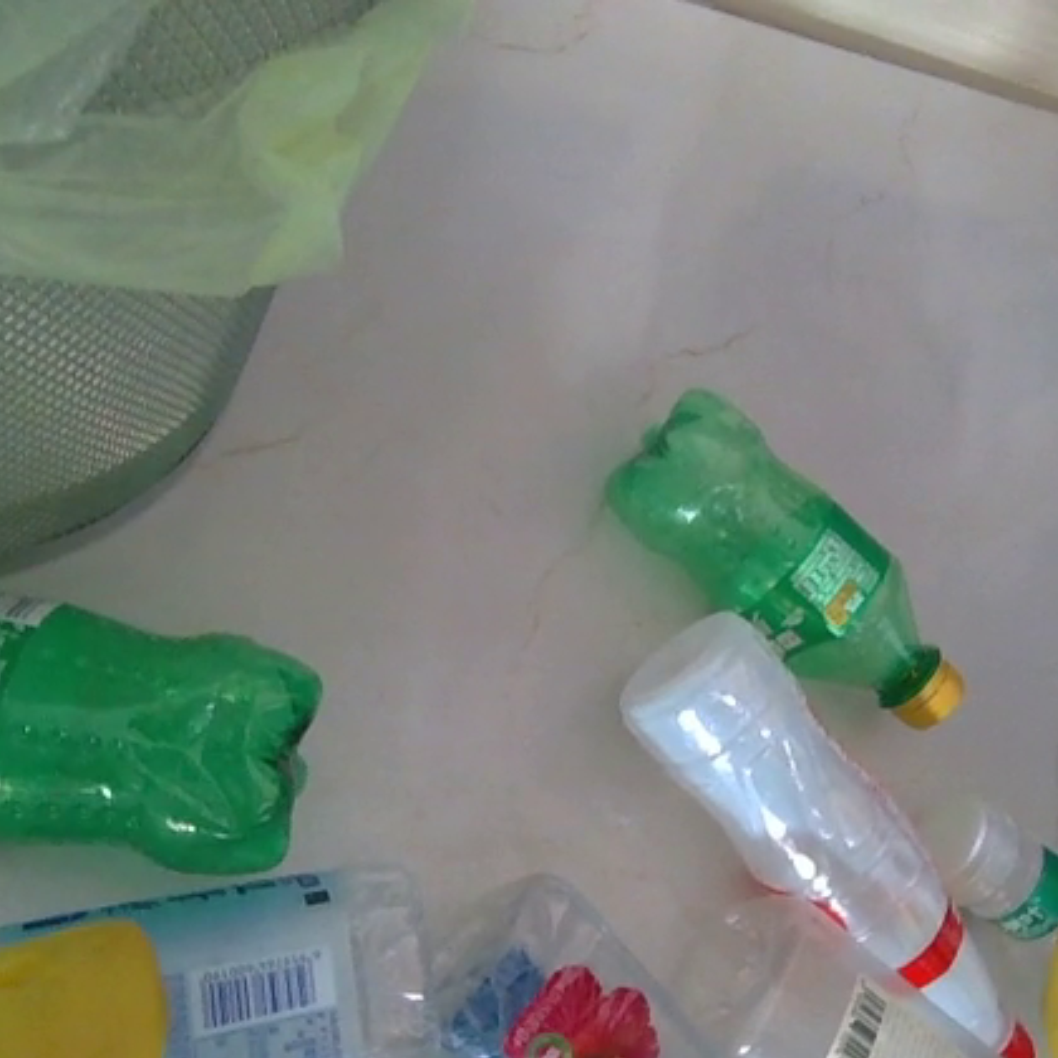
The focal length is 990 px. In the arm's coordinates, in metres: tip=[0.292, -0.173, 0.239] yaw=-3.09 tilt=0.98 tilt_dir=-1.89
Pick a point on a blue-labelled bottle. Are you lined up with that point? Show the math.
Blue-labelled bottle: pixel (258, 998)
Going straight down, the gripper lands at: (265, 1026)
Error right in the picture ≈ -0.003 m
Error up in the picture ≈ 0.005 m
Picture right, in the arm's axes = (cos(yaw), sin(yaw)) = (cos(-3.09), sin(-3.09)) = (-0.999, -0.052)
Picture up, in the arm's axes = (-sin(yaw), cos(yaw)) = (0.052, -0.999)
Move = error right · picture right + error up · picture up = -0.003 · (-0.999, -0.052) + 0.005 · (0.052, -0.999) = (0.003, -0.005) m
Target = tip + move = (0.292, -0.173) + (0.003, -0.005) = (0.295, -0.178) m
Length of the move = √(0.003² + (-0.005)²) = 0.006 m
Lined up (within 0.02 m)? 0.006 < 0.02, so yes
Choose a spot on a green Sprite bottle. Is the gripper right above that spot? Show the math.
Green Sprite bottle: pixel (46, 731)
Going straight down, the gripper lands at: (265, 1026)
Error right in the picture ≈ -0.058 m
Error up in the picture ≈ 0.061 m
Picture right, in the arm's axes = (cos(yaw), sin(yaw)) = (cos(-3.09), sin(-3.09)) = (-0.999, -0.052)
Picture up, in the arm's axes = (-sin(yaw), cos(yaw)) = (0.052, -0.999)
Move = error right · picture right + error up · picture up = -0.058 · (-0.999, -0.052) + 0.061 · (0.052, -0.999) = (0.061, -0.058) m
Target = tip + move = (0.292, -0.173) + (0.061, -0.058) = (0.353, -0.231) m
Length of the move = √(0.061² + (-0.058)²) = 0.084 m
Lined up (within 0.02 m)? 0.084 ≥ 0.02, so no
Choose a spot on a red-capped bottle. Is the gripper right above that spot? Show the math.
Red-capped bottle: pixel (807, 799)
Going straight down, the gripper lands at: (265, 1026)
Error right in the picture ≈ 0.164 m
Error up in the picture ≈ 0.070 m
Picture right, in the arm's axes = (cos(yaw), sin(yaw)) = (cos(-3.09), sin(-3.09)) = (-0.999, -0.052)
Picture up, in the arm's axes = (-sin(yaw), cos(yaw)) = (0.052, -0.999)
Move = error right · picture right + error up · picture up = 0.164 · (-0.999, -0.052) + 0.070 · (0.052, -0.999) = (-0.160, -0.078) m
Target = tip + move = (0.292, -0.173) + (-0.160, -0.078) = (0.132, -0.251) m
Length of the move = √((-0.160)² + (-0.078)²) = 0.178 m
Lined up (within 0.02 m)? 0.178 ≥ 0.02, so no
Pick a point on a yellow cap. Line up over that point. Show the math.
Yellow cap: pixel (930, 693)
Going straight down, the gripper lands at: (265, 1026)
Error right in the picture ≈ 0.240 m
Error up in the picture ≈ 0.122 m
Picture right, in the arm's axes = (cos(yaw), sin(yaw)) = (cos(-3.09), sin(-3.09)) = (-0.999, -0.052)
Picture up, in the arm's axes = (-sin(yaw), cos(yaw)) = (0.052, -0.999)
Move = error right · picture right + error up · picture up = 0.240 · (-0.999, -0.052) + 0.122 · (0.052, -0.999) = (-0.233, -0.134) m
Target = tip + move = (0.292, -0.173) + (-0.233, -0.134) = (0.059, -0.307) m
Length of the move = √((-0.233)² + (-0.134)²) = 0.269 m
Lined up to begin with (within 0.02 m)? 0.269 ≥ 0.02, so no
